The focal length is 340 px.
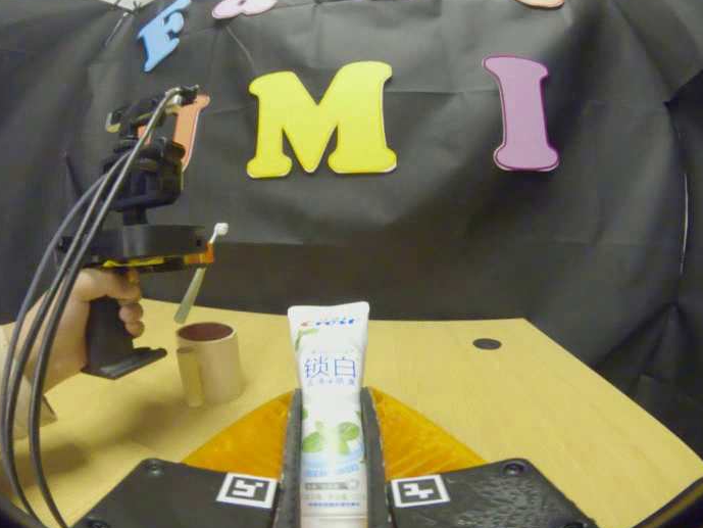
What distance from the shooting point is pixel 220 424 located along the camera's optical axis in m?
0.31

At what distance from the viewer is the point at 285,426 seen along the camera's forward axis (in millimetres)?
107

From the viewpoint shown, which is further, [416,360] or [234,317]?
[234,317]

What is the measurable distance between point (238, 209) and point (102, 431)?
645 mm

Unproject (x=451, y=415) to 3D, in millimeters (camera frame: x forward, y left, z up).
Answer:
(345, -122, -208)

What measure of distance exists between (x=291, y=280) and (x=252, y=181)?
0.956 ft

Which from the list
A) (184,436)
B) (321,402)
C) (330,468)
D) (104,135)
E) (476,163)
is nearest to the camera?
(330,468)

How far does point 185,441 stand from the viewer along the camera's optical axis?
26.6 cm

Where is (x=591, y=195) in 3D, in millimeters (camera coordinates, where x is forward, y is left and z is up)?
(563, -530, 160)

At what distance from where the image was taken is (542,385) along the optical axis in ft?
1.25

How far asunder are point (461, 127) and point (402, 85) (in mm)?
184

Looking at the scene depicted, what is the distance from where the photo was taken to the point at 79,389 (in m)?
0.30

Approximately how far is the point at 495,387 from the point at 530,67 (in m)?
0.72

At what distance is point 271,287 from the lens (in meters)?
0.76

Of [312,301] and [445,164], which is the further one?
[312,301]

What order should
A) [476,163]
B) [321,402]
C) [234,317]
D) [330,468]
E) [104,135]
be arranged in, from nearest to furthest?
[330,468]
[321,402]
[476,163]
[234,317]
[104,135]

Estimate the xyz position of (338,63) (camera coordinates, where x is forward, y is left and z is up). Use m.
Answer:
(0.685, 0.028, 0.571)

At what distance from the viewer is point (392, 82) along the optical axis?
2.154 feet

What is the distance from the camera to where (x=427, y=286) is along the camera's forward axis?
71.0 cm

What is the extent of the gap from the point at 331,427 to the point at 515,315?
685 millimetres

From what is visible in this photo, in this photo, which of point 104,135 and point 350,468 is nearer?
point 350,468

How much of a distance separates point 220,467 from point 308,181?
0.72 m

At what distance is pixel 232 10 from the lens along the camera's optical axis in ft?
2.35
